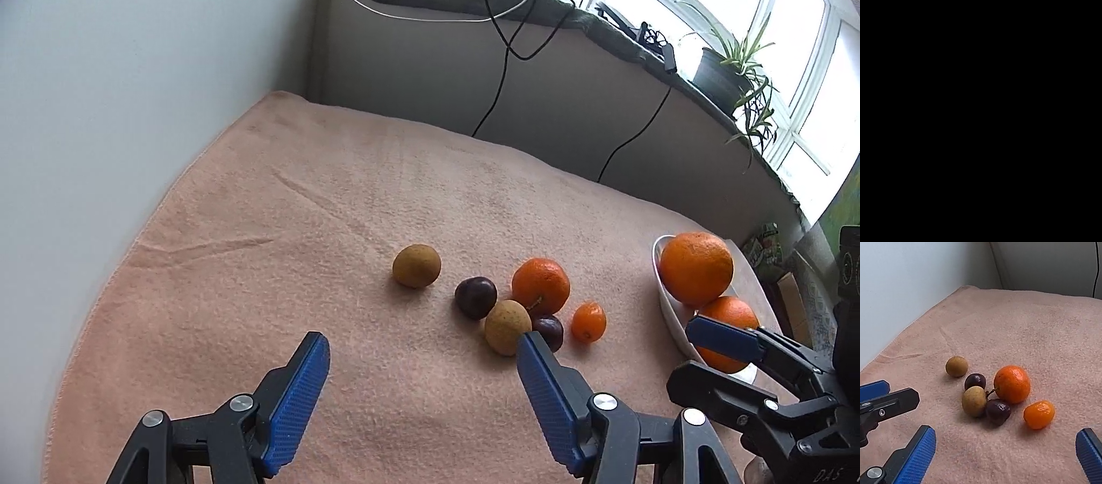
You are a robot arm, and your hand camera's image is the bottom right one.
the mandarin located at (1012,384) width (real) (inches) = 1.3
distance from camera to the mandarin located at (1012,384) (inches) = 7.7
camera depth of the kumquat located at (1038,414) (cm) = 17.7
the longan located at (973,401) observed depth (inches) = 7.9
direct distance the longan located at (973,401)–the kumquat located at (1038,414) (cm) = 6.4
